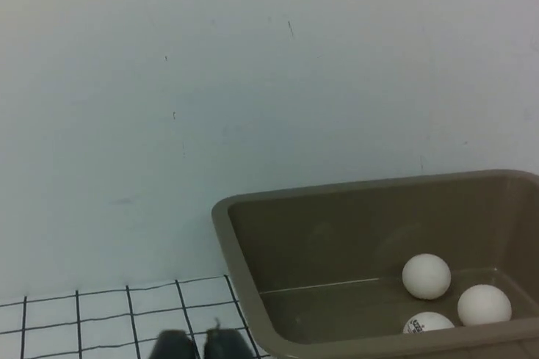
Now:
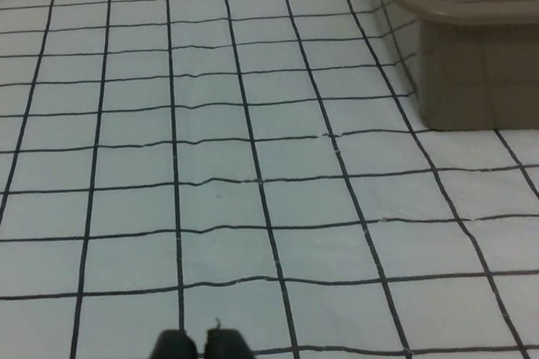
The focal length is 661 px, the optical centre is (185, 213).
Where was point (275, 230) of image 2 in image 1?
out of view
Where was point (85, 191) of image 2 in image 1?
out of view
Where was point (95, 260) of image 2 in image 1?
out of view
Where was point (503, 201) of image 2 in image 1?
out of view
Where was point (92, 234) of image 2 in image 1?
out of view
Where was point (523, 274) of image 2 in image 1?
out of view
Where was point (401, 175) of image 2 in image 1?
out of view
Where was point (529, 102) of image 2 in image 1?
out of view
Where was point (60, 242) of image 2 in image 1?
out of view
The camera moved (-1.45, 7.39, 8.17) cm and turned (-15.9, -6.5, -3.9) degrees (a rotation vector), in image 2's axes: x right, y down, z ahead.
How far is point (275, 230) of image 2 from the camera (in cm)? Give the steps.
Same point in image 1: out of view, so can't triangulate
Depth by eye ≈ 33.8 cm
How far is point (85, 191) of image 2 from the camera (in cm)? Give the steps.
Same point in image 1: out of view, so can't triangulate
Depth by eye ≈ 36.7 cm
